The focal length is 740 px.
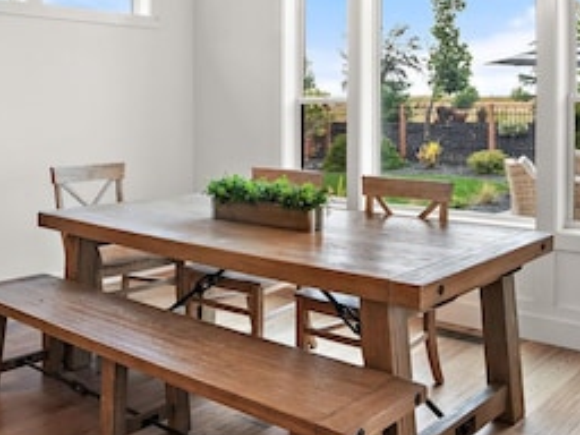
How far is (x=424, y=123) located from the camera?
4494 mm

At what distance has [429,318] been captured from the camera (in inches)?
135

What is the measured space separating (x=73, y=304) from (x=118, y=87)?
2416 millimetres

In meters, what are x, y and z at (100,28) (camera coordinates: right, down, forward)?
(-1.30, -1.31, 4.97)

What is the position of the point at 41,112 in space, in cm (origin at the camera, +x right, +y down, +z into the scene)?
(-159, -69, 474)

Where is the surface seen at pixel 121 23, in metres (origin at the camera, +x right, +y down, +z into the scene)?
(-1.19, -1.37, 5.08)

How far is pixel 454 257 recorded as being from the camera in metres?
2.54

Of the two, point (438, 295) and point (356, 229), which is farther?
point (356, 229)

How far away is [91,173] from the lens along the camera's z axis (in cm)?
421

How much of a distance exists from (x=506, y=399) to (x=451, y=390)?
1.26 feet

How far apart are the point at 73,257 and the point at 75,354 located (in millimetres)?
495

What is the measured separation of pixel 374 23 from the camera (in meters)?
4.60

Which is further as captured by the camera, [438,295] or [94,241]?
[94,241]

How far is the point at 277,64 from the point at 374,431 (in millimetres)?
3460

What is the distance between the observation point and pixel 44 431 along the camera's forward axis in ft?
9.86

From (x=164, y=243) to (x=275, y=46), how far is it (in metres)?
2.53

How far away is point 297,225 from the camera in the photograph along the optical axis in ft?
9.92

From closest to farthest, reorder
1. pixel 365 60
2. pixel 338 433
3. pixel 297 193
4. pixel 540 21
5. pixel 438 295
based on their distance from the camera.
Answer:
1. pixel 338 433
2. pixel 438 295
3. pixel 297 193
4. pixel 540 21
5. pixel 365 60

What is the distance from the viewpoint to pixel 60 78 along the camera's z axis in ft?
15.8

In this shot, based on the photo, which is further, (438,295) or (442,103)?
(442,103)

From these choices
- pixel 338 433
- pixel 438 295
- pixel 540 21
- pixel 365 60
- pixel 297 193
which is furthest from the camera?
pixel 365 60

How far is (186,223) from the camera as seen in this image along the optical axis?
3245 millimetres

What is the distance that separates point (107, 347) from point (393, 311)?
3.22 feet
